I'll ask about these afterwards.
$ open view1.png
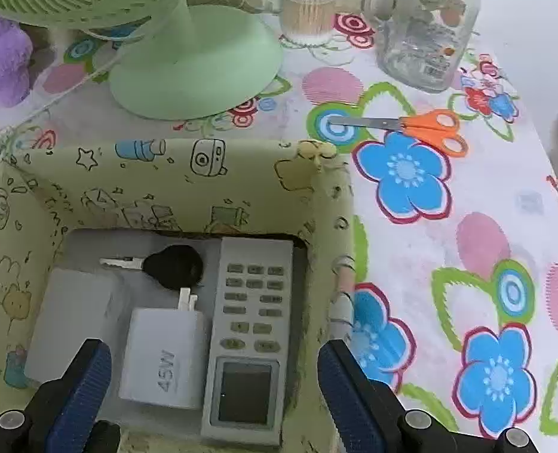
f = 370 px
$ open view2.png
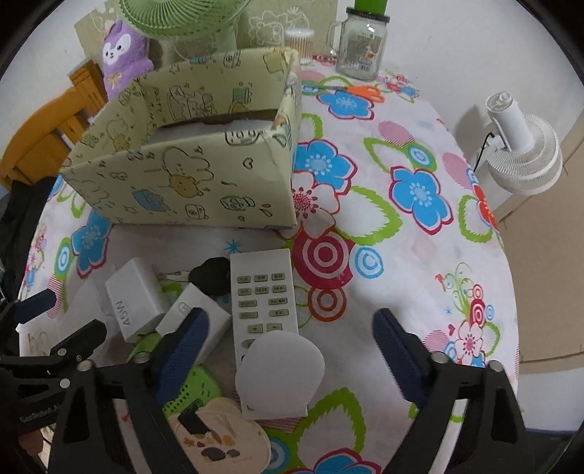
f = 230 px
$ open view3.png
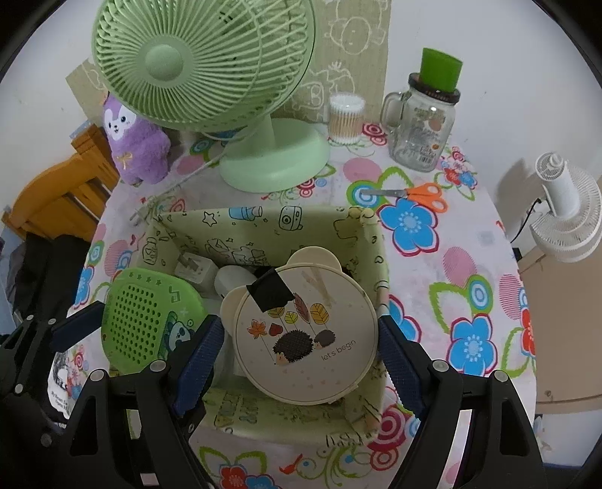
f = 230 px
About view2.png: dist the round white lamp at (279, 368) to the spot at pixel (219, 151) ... 121 millimeters
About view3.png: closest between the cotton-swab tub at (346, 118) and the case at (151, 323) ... the case
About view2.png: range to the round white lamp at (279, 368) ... 115 millimeters
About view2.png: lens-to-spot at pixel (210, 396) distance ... 130 millimeters
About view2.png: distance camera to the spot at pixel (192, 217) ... 164 millimeters
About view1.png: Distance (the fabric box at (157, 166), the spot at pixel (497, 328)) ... 250 millimeters
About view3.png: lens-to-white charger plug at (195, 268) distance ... 200 millimeters
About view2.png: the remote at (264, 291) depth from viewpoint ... 148 millimeters
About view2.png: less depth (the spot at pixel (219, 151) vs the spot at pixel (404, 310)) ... the spot at pixel (219, 151)
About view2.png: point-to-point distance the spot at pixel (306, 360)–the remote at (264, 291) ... 54 millimeters
